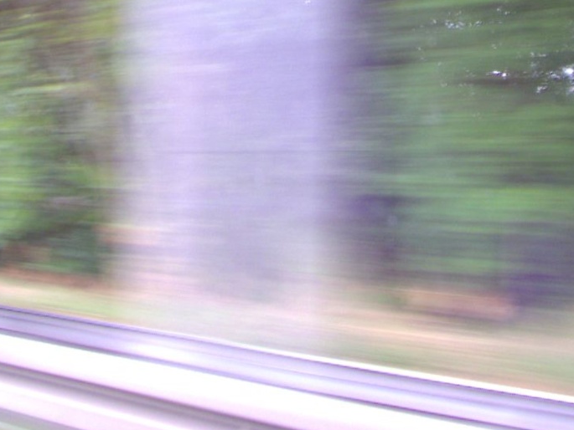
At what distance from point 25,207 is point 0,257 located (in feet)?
3.89

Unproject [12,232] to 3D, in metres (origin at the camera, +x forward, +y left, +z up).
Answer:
(11.32, 3.57, -0.20)

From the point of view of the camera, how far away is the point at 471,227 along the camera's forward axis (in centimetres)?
651

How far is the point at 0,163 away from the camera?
10.8 meters

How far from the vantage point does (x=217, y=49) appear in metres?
2.77

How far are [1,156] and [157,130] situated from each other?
10.9 feet

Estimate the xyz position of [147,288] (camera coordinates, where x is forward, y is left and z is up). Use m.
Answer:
(7.90, 1.27, -0.64)

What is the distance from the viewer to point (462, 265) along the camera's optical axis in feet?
21.2

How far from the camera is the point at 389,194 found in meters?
6.59

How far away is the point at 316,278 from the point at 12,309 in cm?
279

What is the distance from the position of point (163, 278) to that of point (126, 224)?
2.06 m

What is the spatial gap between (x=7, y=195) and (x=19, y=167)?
488 millimetres

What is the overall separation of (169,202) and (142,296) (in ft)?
2.85

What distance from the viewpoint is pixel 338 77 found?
21294mm

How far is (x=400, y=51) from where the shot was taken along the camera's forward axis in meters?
9.11

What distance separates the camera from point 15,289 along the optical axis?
28.9ft

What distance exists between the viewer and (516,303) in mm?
27073

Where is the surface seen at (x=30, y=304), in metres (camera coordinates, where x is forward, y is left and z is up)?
(7.85, 2.30, -0.77)
